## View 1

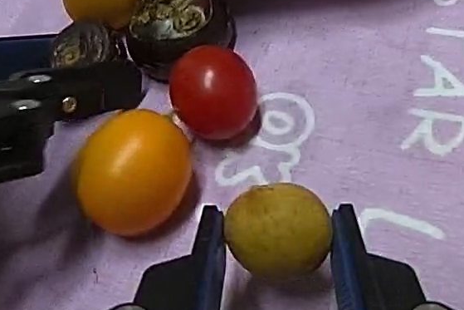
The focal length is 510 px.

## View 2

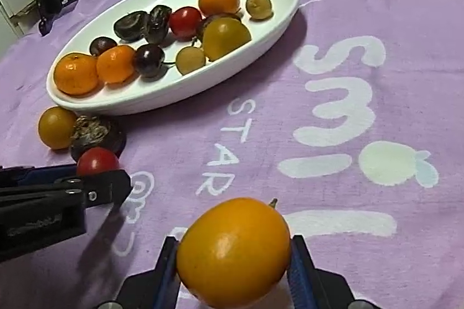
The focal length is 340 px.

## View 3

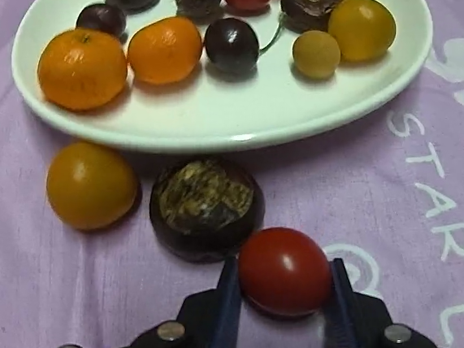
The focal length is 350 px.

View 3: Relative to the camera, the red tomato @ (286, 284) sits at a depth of 102 millimetres.
